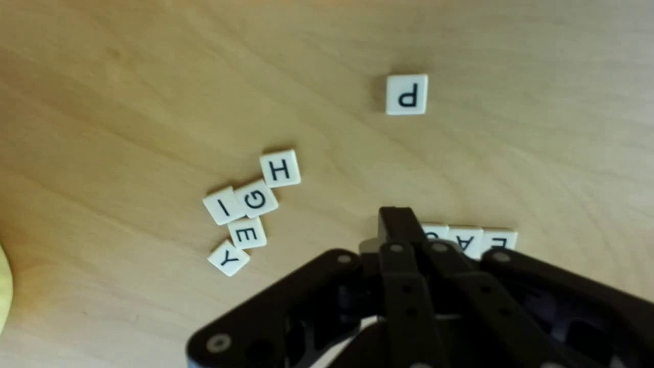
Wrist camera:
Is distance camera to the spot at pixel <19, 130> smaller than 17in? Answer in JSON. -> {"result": true}
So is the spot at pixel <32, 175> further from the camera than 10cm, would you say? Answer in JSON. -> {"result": true}
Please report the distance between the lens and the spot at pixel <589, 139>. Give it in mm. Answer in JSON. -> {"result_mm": 186}
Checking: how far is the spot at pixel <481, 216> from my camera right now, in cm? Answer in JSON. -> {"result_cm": 20.8}
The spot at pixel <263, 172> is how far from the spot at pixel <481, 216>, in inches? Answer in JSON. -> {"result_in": 4.8}
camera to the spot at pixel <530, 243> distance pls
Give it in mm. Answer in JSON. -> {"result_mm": 212}
